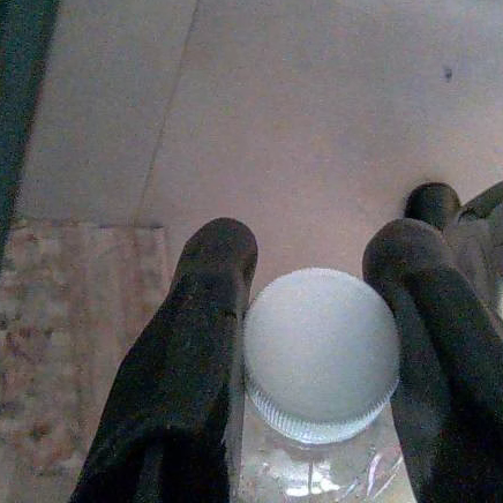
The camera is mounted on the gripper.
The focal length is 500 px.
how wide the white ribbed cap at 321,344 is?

24 mm

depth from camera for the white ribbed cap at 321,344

79 mm

